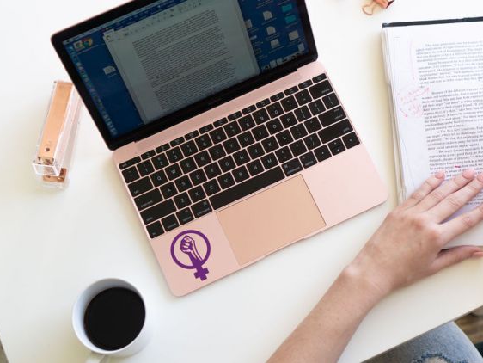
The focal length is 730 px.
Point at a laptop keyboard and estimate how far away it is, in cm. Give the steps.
Pixel: (237, 155)
Opposite edges: (136, 201), (342, 108)
Size in pixels = √((342 - 136)² + (201 - 108)²) = 226 px
True size ≈ 27.1 cm
Depth = focal length × true size / size in pixels = 730 × 27.1 / 226 = 87.5 cm
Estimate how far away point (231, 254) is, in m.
0.858
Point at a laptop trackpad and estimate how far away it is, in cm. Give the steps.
Pixel: (271, 219)
Opposite edges: (228, 239), (314, 199)
Size in pixels = √((314 - 228)² + (239 - 199)²) = 95 px
True size ≈ 11.1 cm
Depth = focal length × true size / size in pixels = 730 × 11.1 / 95 = 85.3 cm
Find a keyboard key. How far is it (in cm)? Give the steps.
Pixel: (247, 187)
Opposite edges: (211, 204), (282, 171)
Size in pixels = √((282 - 211)² + (204 - 171)²) = 78 px
True size ≈ 9.2 cm
Depth = focal length × true size / size in pixels = 730 × 9.2 / 78 = 86.1 cm
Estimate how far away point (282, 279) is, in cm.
85.7
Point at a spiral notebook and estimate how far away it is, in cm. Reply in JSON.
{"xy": [482, 110], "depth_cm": 88.2}
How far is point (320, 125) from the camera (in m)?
0.888
